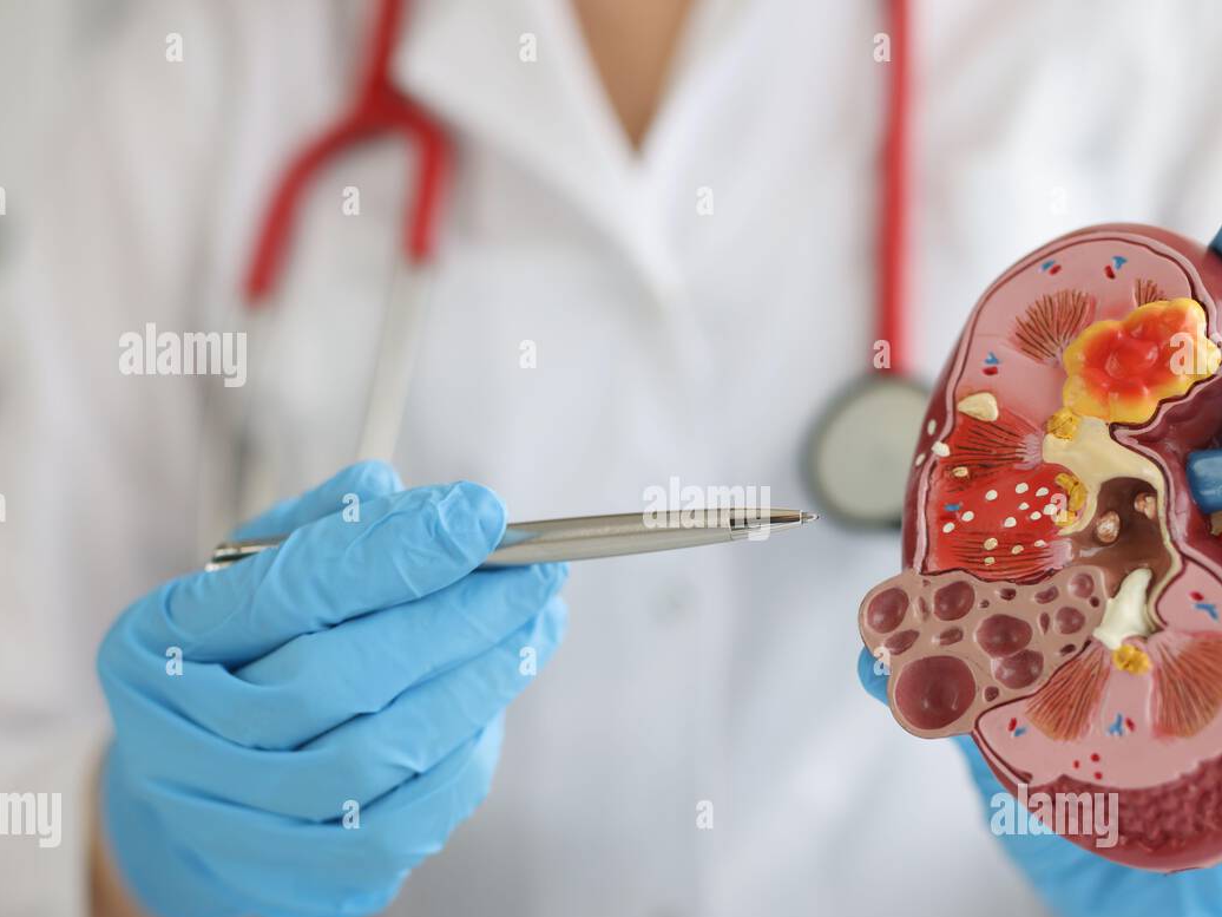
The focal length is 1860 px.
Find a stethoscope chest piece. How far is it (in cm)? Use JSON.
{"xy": [866, 450], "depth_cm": 51.2}
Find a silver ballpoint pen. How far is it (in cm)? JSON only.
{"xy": [593, 535], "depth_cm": 41.6}
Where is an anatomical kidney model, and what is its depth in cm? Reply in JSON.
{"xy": [1099, 557], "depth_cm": 40.6}
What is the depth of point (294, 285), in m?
0.57
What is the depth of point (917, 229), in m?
0.55
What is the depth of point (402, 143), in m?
0.58
